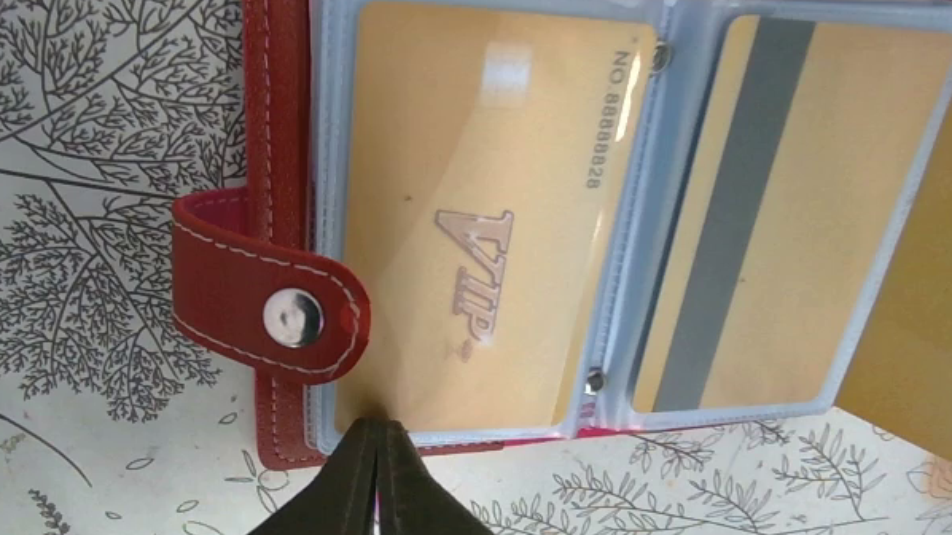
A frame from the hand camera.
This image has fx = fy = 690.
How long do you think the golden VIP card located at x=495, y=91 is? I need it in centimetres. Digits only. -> 8.3
